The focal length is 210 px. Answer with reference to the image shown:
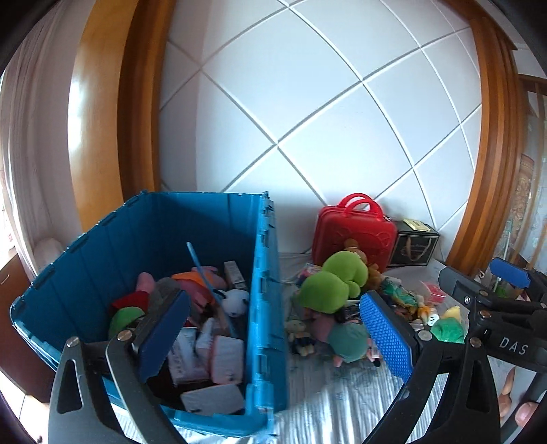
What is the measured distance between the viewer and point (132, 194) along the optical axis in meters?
0.651

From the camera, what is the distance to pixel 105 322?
0.328 m

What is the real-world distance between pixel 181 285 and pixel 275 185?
48.5cm

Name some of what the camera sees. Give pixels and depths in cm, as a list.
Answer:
- bedsheet (325,392): 36.5 cm
- blue crate (263,273): 27.5 cm
- green plush (331,283): 49.5 cm
- red case (354,232): 67.5 cm
- dark box (415,247): 77.5 cm

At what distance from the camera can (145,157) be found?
59.1 cm

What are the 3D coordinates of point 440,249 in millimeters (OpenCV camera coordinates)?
(990, 110, 947)

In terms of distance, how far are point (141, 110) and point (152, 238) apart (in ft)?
1.426

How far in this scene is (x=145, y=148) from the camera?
1.892 feet

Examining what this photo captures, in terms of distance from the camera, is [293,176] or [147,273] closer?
[147,273]

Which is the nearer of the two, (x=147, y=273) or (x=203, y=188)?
(x=147, y=273)

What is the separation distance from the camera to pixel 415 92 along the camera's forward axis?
58.4 cm

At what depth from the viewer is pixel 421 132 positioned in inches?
26.25

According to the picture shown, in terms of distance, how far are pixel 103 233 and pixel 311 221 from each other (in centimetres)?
72.8

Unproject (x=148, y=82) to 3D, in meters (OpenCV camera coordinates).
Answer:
(-0.408, -0.489, 0.472)

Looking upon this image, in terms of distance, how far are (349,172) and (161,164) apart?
2.399 ft

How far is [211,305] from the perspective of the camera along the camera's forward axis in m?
0.480

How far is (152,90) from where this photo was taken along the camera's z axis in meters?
0.488

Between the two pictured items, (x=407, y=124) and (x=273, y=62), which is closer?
(x=273, y=62)
